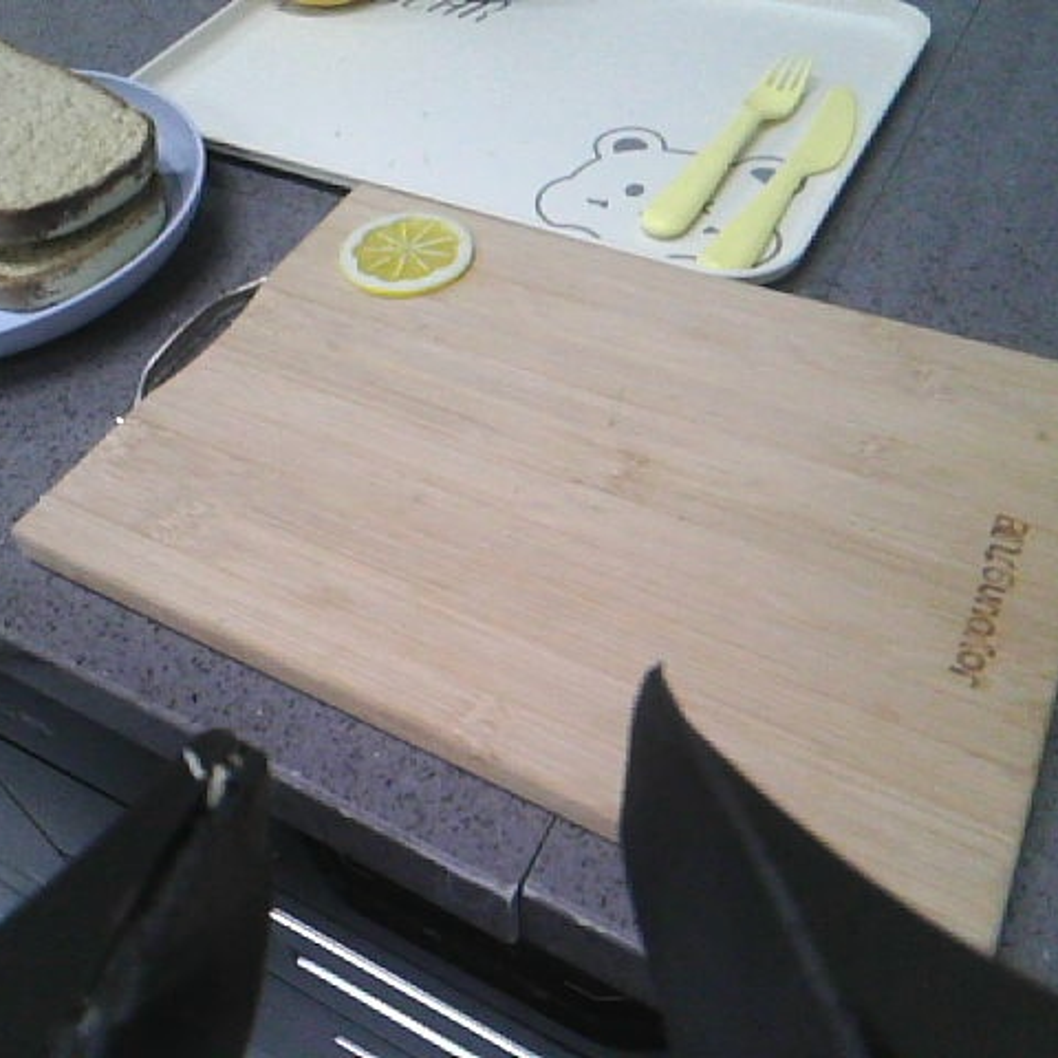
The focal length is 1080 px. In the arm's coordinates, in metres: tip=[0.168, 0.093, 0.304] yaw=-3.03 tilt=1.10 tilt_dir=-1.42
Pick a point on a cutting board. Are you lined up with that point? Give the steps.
Cutting board: pixel (543, 479)
Spot straight below the gripper: below the image
Offset right in the image ≈ 0.027 m
Offset up in the image ≈ 0.210 m
Image right, in the arm's axes = (cos(yaw), sin(yaw)) = (cos(-3.03), sin(-3.03)) = (-0.994, -0.111)
Image up, in the arm's axes = (-sin(yaw), cos(yaw)) = (0.111, -0.994)
Move = offset right × image right + offset up × image up = 0.027 × (-0.994, -0.111) + 0.210 × (0.111, -0.994) = (-0.004, -0.212) m
New position = tip + move = (0.168, 0.093) + (-0.004, -0.212) = (0.164, -0.119) m
Length of the move = √((-0.004)² + (-0.212)²) = 0.212 m
Lined up (within 0.02 m)? 0.212 ≥ 0.02, so no
